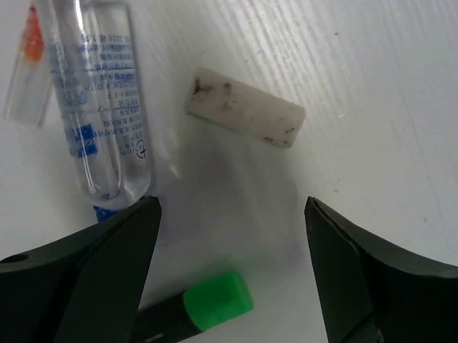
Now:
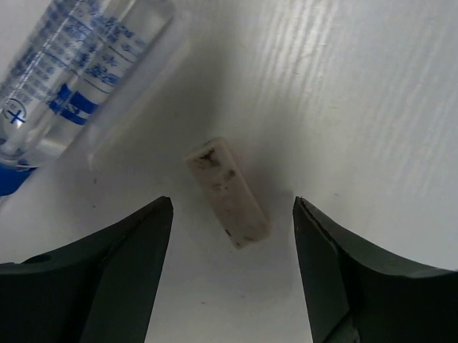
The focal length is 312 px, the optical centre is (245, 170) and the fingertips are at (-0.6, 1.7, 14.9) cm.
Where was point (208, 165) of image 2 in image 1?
[204, 94]
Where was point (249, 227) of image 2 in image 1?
[282, 120]
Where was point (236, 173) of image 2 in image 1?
[230, 83]
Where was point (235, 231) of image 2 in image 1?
[274, 132]
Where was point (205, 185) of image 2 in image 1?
[216, 114]
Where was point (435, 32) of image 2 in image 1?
out of view
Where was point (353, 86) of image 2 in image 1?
out of view
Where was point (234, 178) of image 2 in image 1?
[233, 88]
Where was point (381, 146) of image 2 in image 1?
out of view
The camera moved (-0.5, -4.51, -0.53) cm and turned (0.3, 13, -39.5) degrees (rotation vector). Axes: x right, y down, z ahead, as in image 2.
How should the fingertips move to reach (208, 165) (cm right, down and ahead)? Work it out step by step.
Match in image 1: (204, 94)
Lens distortion: small
Corrected for the turn = (204, 94) rotated by (-0.3, -13, 39.5) degrees = (195, 60)
Shift in y = 60 - 165 = -105 px
Pixels from centre = 60 - 170 = -110 px
Depth = (focal length * move down - pixels from centre * move ahead) / shift = (312 * (-4.51) - (-110) * (-0.53)) / (-105) = (-1407.12 - 58.3) / (-105) = -1465.42 / (-105) = 14.0 cm
Right of the camera = (x - centre x) * depth / focal length = (208 - 245) * 14.0 / 312 = -1.7 cm
Down from the camera = (y - centre y) * depth / focal length = (165 - 170) * 14.0 / 312 = -0.2 cm
Offset = (right, down, depth) - fingertips = (-1.7, -0.2, 14.0) - (-0.6, 1.7, 14.9) = (-1.1, -1.9, -0.9) cm
Would the fingertips close on that exact spot? no
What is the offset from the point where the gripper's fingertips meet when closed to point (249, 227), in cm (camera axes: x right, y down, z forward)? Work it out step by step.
Match in image 1: (282, 120)
Lens distortion: small
Corrected for the turn = (282, 120) rotated by (-0.3, -13, 39.5) degrees = (239, 133)
Shift in y = 133 - 227 = -94 px
Pixels from centre = 133 - 170 = -37 px
Depth = (focal length * move down - pixels from centre * move ahead) / shift = (312 * (-4.51) - (-37) * (-0.53)) / (-94) = (-1407.12 - 19.61) / (-94) = -1426.73 / (-94) = 15.2 cm
Right of the camera = (x - centre x) * depth / focal length = (249 - 245) * 15.2 / 312 = 0.2 cm
Down from the camera = (y - centre y) * depth / focal length = (227 - 170) * 15.2 / 312 = 2.8 cm
Offset = (right, down, depth) - fingertips = (0.2, 2.8, 15.2) - (-0.6, 1.7, 14.9) = (0.8, 1.1, 0.3) cm
Would the fingertips close on that exact spot? yes
